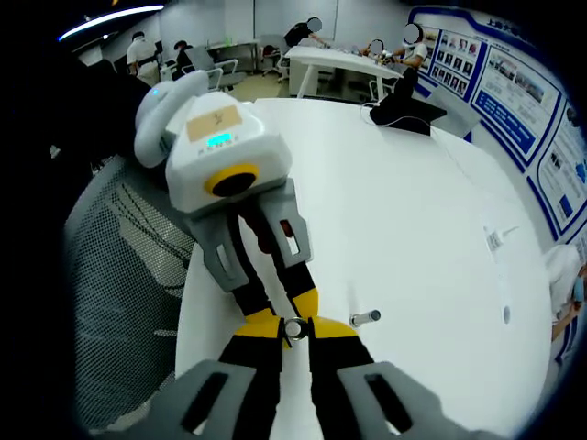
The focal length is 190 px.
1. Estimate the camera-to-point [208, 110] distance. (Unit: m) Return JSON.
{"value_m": 0.074}
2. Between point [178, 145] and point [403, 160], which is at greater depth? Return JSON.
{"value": "point [403, 160]"}
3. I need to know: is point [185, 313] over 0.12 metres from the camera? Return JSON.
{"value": true}
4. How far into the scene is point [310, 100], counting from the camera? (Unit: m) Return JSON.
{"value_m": 0.529}
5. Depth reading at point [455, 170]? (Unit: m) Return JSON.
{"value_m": 0.393}
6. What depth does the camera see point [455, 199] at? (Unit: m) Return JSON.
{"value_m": 0.329}
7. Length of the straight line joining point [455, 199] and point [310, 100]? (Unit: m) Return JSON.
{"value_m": 0.510}
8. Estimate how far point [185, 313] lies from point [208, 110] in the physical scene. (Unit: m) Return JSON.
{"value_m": 0.227}
